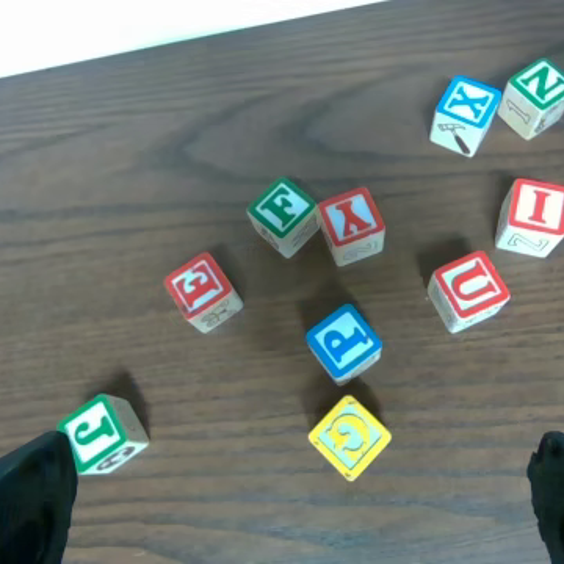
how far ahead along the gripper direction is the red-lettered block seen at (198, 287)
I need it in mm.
The red-lettered block seen at (198, 287): 180 mm.
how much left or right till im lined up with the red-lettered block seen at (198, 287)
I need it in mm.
54 mm left.
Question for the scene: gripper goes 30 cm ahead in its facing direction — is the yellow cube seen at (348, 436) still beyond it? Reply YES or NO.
NO
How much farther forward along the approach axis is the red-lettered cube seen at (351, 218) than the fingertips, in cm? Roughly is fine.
Roughly 20 cm.
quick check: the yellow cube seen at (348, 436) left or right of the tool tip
The answer is right.
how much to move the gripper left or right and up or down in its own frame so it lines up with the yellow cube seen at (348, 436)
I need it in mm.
Go 25 mm right and 103 mm down.
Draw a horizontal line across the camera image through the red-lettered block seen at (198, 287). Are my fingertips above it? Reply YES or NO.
NO.
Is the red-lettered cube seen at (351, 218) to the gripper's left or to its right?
Hmm, right.
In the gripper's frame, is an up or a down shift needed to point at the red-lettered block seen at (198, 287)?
Go down.
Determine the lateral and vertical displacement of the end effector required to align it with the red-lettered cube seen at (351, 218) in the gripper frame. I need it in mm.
Shift 31 mm right and 21 mm down.
